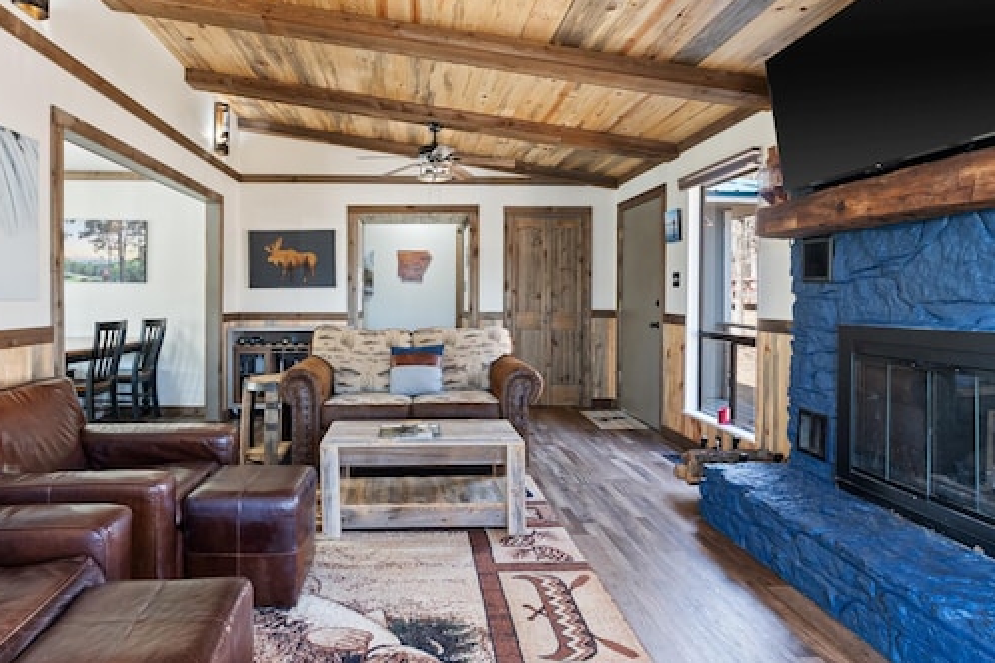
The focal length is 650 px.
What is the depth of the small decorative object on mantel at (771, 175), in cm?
359.6
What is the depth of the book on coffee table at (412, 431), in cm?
337.5
